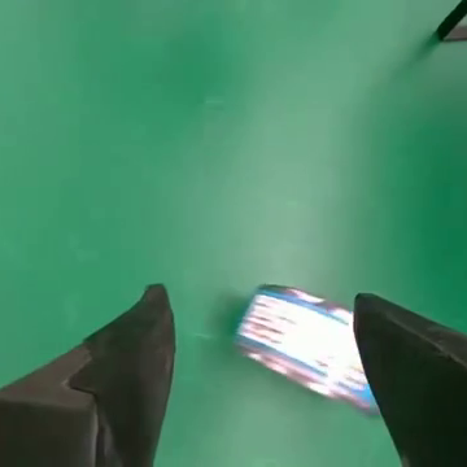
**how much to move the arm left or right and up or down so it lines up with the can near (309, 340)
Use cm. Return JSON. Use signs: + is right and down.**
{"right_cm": 2.8, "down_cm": 6.3}

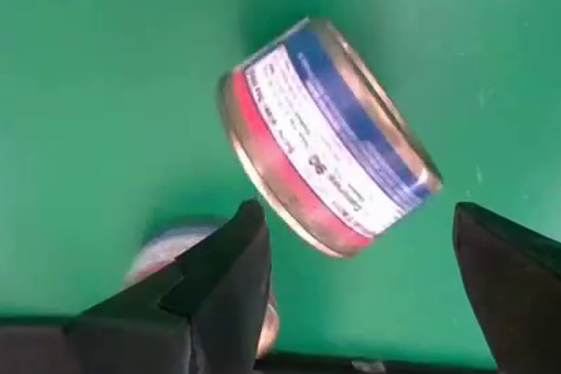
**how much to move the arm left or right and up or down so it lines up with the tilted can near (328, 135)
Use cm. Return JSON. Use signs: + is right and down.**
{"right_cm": -1.0, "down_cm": -1.7}

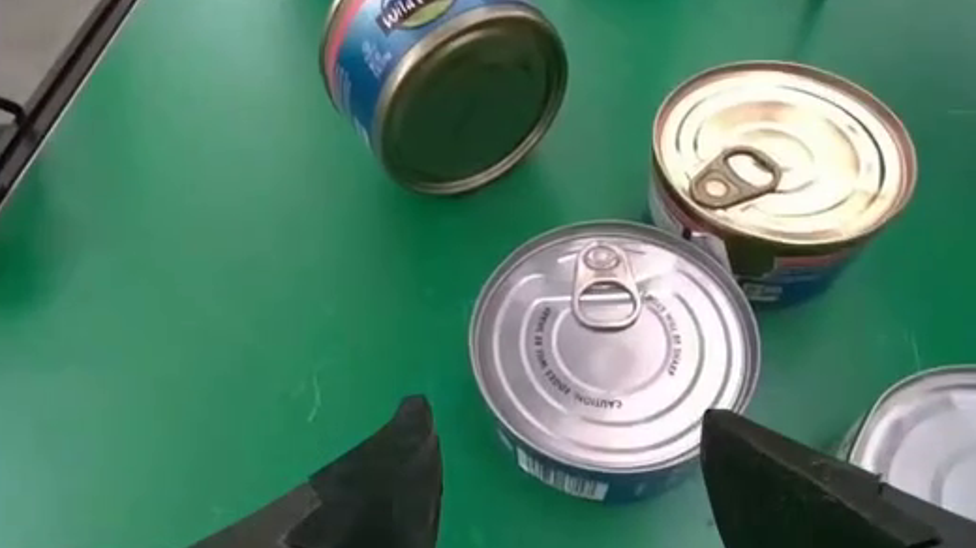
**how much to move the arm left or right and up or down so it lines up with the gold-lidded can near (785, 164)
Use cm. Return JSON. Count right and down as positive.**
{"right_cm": 7.8, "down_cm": -3.5}

